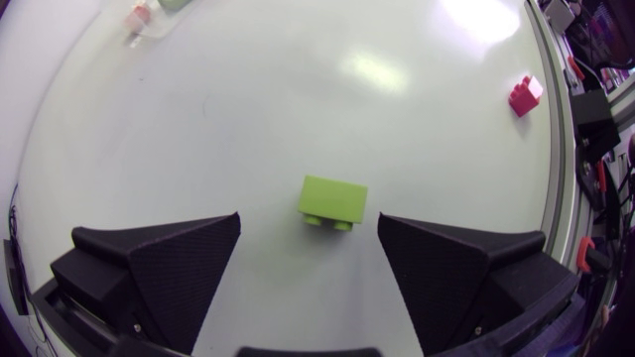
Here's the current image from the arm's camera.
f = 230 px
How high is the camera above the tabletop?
Roughly 5.6 in.
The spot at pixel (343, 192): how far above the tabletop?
Roughly 1.2 in.
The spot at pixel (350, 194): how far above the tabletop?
Roughly 1.3 in.
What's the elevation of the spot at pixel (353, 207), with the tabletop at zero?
Roughly 1.2 in.
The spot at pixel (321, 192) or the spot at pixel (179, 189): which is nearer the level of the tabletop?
The spot at pixel (179, 189).
